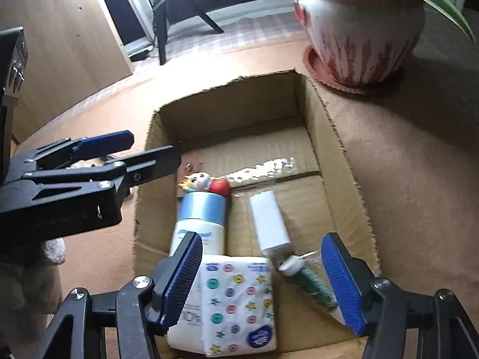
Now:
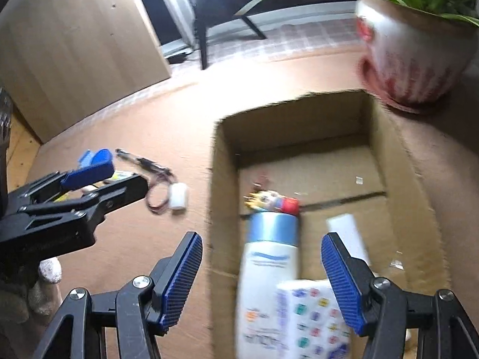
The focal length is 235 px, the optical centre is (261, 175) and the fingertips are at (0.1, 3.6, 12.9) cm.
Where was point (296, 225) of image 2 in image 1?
[225, 205]
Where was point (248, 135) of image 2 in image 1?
[185, 122]
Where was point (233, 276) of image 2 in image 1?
[163, 253]
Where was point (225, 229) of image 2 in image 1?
[155, 208]
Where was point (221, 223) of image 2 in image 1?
[151, 202]
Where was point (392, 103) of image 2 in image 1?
[337, 85]
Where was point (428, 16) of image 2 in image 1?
out of view
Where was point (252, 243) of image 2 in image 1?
[180, 221]
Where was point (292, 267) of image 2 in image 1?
[216, 245]
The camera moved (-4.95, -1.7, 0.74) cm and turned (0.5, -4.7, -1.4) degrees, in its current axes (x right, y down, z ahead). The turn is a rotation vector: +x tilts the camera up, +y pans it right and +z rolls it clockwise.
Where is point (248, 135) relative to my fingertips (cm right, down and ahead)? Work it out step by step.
Same point in image 1: (185, 122)
Lens distortion: too large to triangulate
Depth: about 25.7 cm
Right of the camera = (x - centre x) * depth / focal length = (248 - 261) * 25.7 / 235 = -1.4 cm
Down from the camera = (y - centre y) * depth / focal length = (135 - 175) * 25.7 / 235 = -4.4 cm
From the fingertips = (right, down, depth) - fingertips = (-1.4, -4.4, 25.7) - (0.1, 3.6, 12.9) = (-1.5, -8.0, 12.8) cm
Between the fingers? no
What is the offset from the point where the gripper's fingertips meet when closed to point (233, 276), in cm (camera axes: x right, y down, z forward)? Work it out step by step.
Same point in image 1: (163, 253)
Lens distortion: too large to triangulate
Depth: about 19.3 cm
Right of the camera: about -2.4 cm
Down from the camera: about 8.9 cm
From the fingertips = (right, down, depth) - fingertips = (-2.4, 8.9, 19.3) - (0.1, 3.6, 12.9) = (-2.5, 5.3, 6.4) cm
Between the fingers? no
